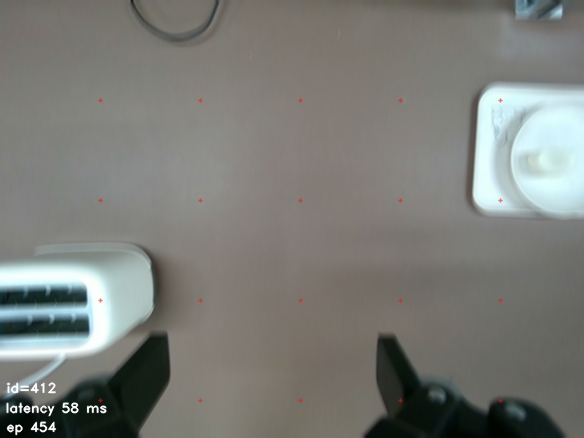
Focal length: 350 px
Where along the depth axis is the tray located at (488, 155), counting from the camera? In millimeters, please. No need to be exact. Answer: 616
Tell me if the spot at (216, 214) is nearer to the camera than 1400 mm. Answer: Yep.
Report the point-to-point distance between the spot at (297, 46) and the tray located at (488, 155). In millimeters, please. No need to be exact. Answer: 383
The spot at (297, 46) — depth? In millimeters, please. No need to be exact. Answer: 606
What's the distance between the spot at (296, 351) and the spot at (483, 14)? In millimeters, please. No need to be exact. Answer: 678
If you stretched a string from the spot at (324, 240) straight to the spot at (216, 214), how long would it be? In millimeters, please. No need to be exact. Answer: 194
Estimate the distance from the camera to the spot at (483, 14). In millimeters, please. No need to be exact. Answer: 608
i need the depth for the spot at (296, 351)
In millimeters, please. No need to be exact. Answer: 636
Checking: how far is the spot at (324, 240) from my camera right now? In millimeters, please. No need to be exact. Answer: 626
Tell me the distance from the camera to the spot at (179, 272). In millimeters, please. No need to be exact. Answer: 624
